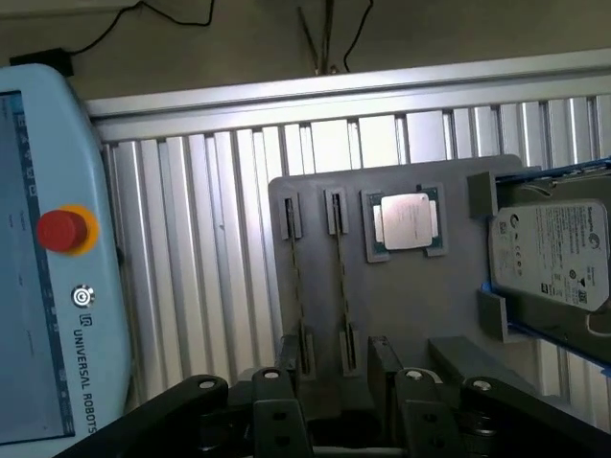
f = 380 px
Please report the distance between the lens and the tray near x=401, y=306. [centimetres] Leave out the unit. 31
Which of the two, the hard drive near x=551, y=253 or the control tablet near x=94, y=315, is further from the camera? control tablet
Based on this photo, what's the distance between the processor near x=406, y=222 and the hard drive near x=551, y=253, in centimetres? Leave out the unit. 10
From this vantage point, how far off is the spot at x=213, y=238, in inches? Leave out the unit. 13
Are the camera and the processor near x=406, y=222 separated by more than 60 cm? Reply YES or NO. NO.
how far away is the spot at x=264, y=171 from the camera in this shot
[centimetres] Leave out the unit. 32
